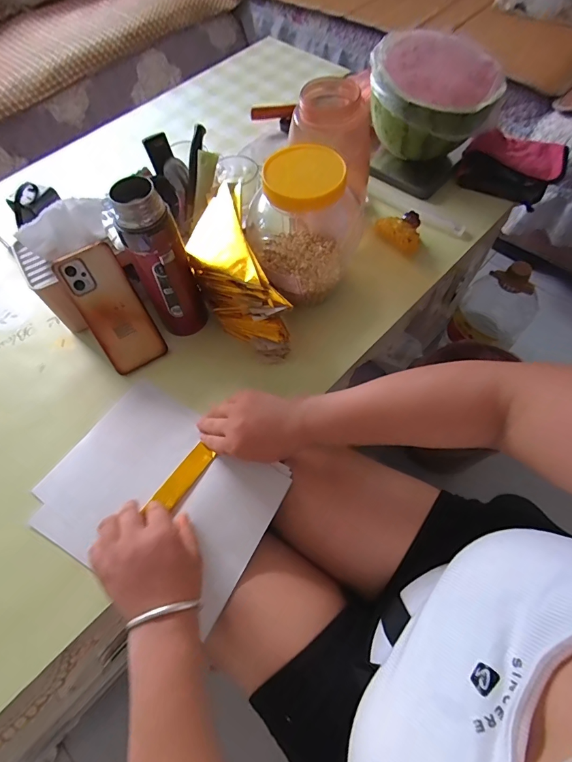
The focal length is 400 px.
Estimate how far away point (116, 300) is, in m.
0.525
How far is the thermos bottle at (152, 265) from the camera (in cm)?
48.8
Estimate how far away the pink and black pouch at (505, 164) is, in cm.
68.3
